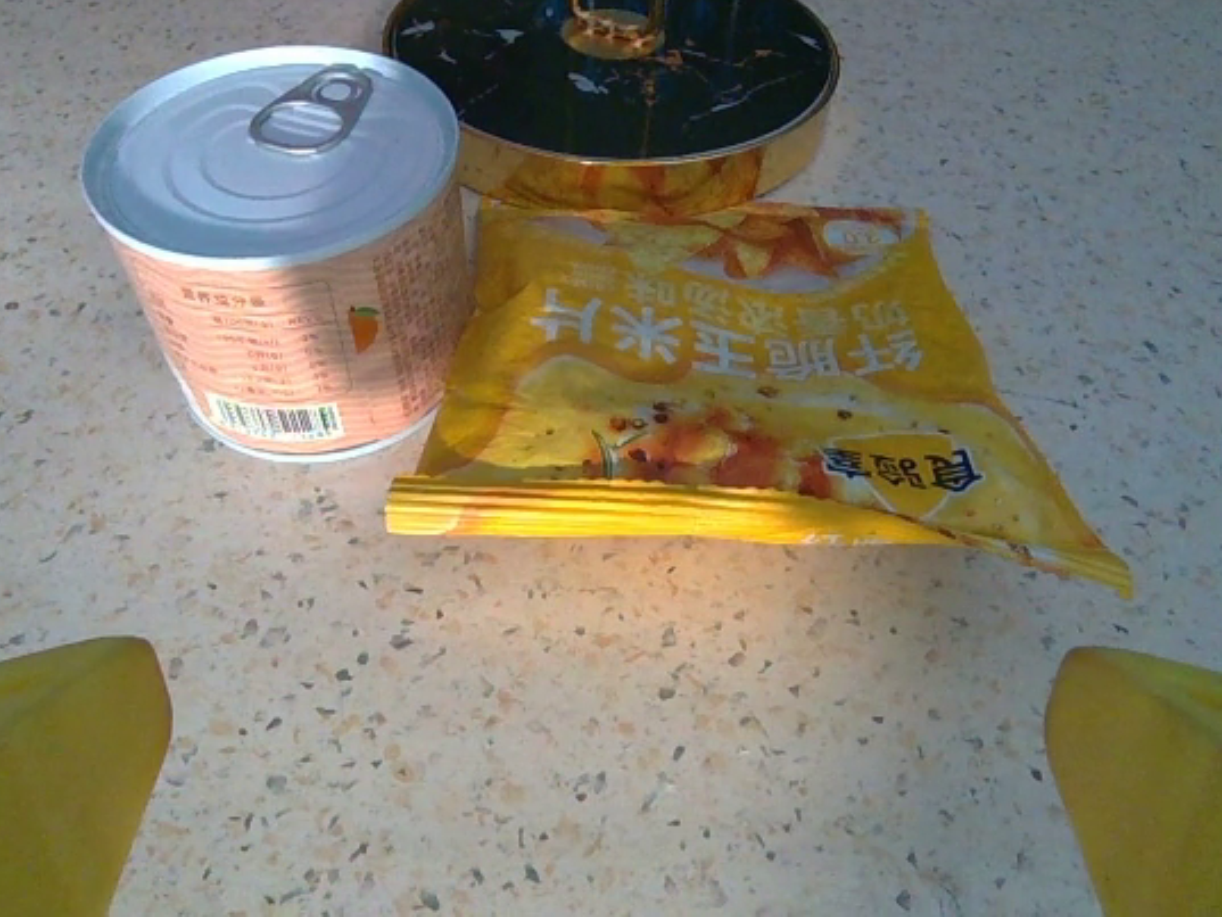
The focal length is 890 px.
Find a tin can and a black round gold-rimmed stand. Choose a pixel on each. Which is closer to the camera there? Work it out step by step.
Tin can: at (285, 260), depth: about 15.9 cm
Black round gold-rimmed stand: at (615, 64), depth: about 29.0 cm
Depths: 15.9 < 29.0
Answer: tin can
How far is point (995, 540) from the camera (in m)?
0.162
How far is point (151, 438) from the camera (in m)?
0.206
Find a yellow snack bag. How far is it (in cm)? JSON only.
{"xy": [729, 397], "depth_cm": 18.7}
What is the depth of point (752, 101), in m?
0.278
